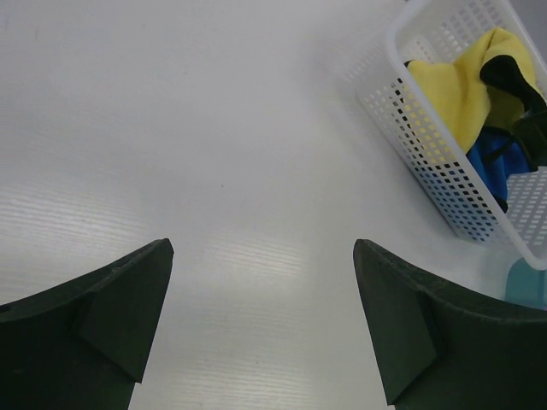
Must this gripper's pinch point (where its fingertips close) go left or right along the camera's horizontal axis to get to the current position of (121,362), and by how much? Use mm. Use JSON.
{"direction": "left", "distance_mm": 41}

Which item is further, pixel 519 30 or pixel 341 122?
pixel 519 30

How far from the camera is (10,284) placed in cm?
25.1

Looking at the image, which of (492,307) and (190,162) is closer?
(492,307)

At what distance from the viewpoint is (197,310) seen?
12.09 inches

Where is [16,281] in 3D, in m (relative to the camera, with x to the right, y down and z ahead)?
(-0.199, 0.060, 0.253)

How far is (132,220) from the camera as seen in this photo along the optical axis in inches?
11.64

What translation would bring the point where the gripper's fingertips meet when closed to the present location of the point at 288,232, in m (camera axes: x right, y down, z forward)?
(0.021, 0.015, 0.213)

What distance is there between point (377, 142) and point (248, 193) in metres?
0.200

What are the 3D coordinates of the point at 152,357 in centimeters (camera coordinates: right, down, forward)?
(-10.5, 13.3, 28.4)

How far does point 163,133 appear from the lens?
32.1cm

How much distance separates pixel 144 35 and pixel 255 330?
312 millimetres

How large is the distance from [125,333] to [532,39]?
2.396ft

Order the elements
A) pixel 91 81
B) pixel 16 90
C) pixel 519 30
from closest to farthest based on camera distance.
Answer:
pixel 16 90
pixel 91 81
pixel 519 30

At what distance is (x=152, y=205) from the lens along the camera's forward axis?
30.6 cm

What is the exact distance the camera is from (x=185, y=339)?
0.979 feet

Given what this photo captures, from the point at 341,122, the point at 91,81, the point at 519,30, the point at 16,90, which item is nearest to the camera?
the point at 16,90

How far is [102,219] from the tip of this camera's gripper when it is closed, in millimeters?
197

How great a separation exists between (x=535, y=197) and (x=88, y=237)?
1.855 feet

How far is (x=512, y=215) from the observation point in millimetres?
465

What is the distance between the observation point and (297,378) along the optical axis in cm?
33.9

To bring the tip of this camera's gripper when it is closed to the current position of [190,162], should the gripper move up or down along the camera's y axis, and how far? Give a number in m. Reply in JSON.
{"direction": "up", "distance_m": 0.057}

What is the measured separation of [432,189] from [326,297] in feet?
0.676

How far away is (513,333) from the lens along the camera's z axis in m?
0.051

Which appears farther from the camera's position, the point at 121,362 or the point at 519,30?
the point at 519,30

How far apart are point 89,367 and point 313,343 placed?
0.303 metres

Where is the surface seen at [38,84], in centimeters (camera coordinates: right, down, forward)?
(-20.1, -10.1, 28.0)
